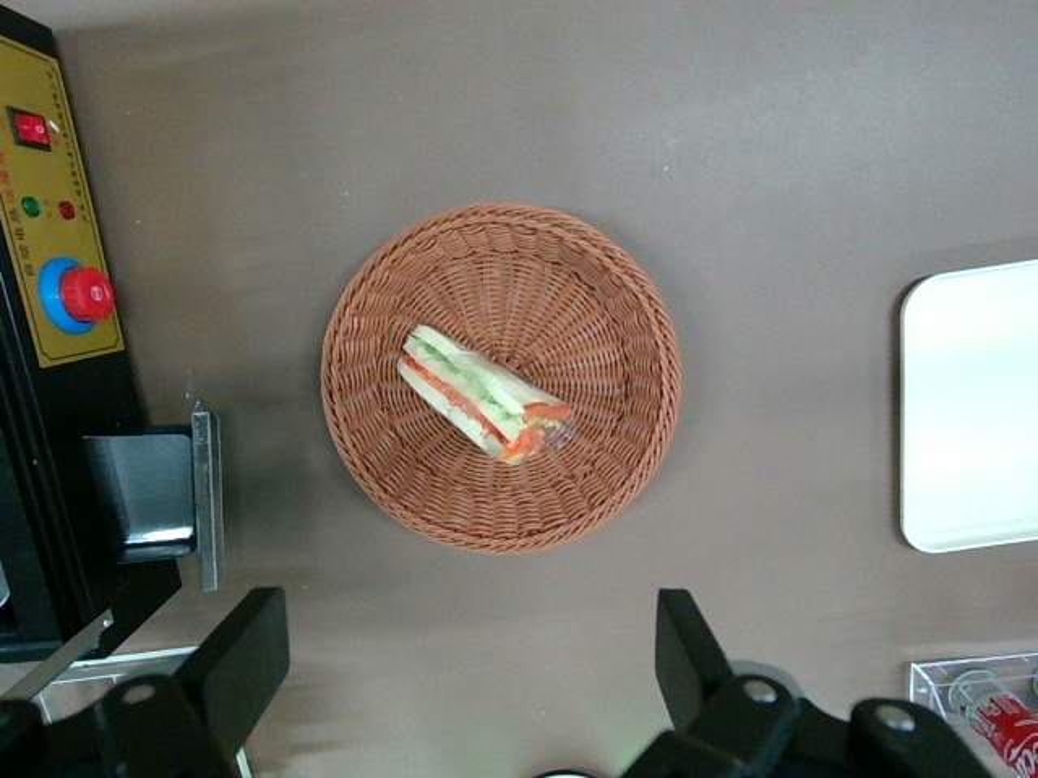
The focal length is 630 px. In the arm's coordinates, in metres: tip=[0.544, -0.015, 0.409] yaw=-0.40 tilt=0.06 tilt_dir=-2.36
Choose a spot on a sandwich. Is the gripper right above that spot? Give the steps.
Sandwich: at (513, 420)
Spot straight below the gripper: (517, 357)
Offset right in the picture ≈ -0.001 m
Offset up in the picture ≈ -0.029 m
Picture right, in the arm's axes = (cos(yaw), sin(yaw)) = (cos(-0.40), sin(-0.40)) = (0.921, -0.389)
Picture up, in the arm's axes = (-sin(yaw), cos(yaw)) = (0.389, 0.921)
Move = offset right × picture right + offset up × picture up = -0.001 × (0.921, -0.389) + (-0.029) × (0.389, 0.921) = (-0.012, -0.026) m
Goal = tip + move = (0.544, -0.015) + (-0.012, -0.026) = (0.532, -0.041) m
Length of the move = √((-0.012)² + (-0.026)²) = 0.029 m
Lined up (within 0.02 m)? 0.029 ≥ 0.02, so no
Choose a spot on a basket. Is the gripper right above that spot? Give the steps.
Basket: at (521, 282)
Spot straight below the gripper: (517, 357)
Offset right in the picture ≈ 0.004 m
Offset up in the picture ≈ 0.063 m
Picture right, in the arm's axes = (cos(yaw), sin(yaw)) = (cos(-0.40), sin(-0.40)) = (0.921, -0.389)
Picture up, in the arm's axes = (-sin(yaw), cos(yaw)) = (0.389, 0.921)
Move = offset right × picture right + offset up × picture up = 0.004 × (0.921, -0.389) + 0.063 × (0.389, 0.921) = (0.028, 0.056) m
Goal = tip + move = (0.544, -0.015) + (0.028, 0.056) = (0.572, 0.041) m
Length of the move = √(0.028² + 0.056²) = 0.063 m
Lined up (within 0.02 m)? 0.063 ≥ 0.02, so no
